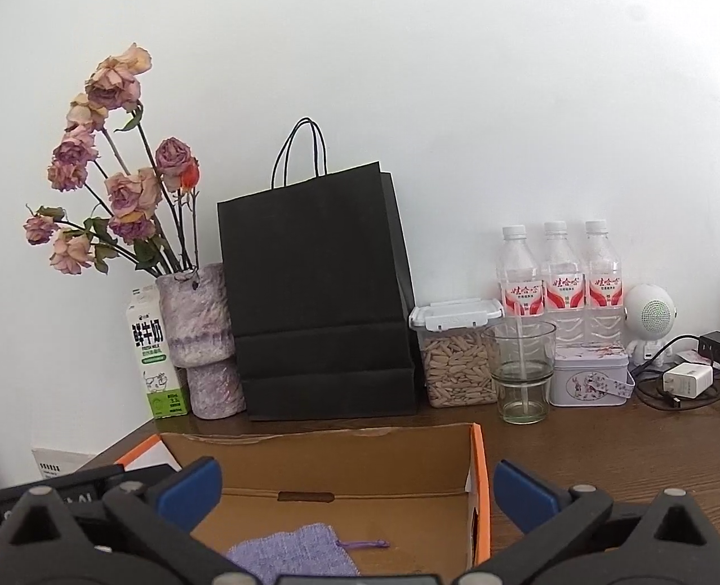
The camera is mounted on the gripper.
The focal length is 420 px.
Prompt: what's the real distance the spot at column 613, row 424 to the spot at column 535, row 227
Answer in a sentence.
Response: The spot at column 535, row 227 lies at a distance from the spot at column 613, row 424 of about 294 millimetres.

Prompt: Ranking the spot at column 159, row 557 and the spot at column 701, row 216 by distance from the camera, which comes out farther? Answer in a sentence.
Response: As for the spot at column 159, row 557 and the spot at column 701, row 216, the farther away is the spot at column 701, row 216.

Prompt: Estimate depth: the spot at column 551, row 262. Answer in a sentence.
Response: The spot at column 551, row 262 appears at a camera distance of 541 millimetres.

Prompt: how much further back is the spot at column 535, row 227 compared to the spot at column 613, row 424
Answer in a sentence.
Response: The distance from the camera to the spot at column 535, row 227 exceeds that to the spot at column 613, row 424 by 169 millimetres.

